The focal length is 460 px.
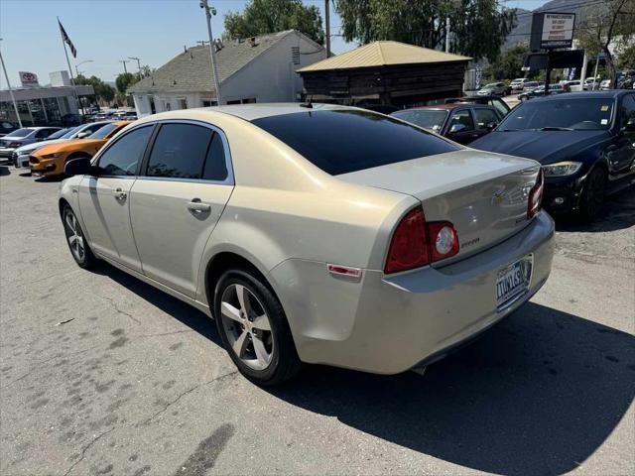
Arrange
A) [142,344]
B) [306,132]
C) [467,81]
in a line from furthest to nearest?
[467,81] > [142,344] > [306,132]

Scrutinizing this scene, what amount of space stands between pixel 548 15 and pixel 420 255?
19614 mm

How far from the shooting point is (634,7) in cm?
2450

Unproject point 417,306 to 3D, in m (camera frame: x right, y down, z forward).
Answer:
(0.44, 0.30, 2.04)

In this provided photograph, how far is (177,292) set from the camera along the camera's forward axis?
3.39m

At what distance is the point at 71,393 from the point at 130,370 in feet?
1.22

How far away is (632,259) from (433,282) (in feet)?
11.7

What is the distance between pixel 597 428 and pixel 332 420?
4.46 ft

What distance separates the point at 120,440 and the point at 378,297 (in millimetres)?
1656

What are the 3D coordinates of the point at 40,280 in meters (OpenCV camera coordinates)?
(-3.09, 0.47, 5.16)

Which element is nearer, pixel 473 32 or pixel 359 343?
pixel 359 343

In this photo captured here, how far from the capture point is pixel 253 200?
102 inches

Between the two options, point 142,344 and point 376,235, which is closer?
point 376,235

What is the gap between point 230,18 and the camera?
5812cm

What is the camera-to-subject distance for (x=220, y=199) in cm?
279

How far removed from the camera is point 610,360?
2928 mm

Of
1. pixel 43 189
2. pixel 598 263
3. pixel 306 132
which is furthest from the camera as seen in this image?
pixel 43 189

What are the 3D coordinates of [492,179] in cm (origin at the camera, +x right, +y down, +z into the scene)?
(93, -31, 245)

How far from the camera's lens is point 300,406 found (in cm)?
270

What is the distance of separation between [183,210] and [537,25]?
781 inches

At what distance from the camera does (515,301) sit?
8.34ft

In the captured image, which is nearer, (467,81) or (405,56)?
(405,56)

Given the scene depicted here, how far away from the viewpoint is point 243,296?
9.00ft
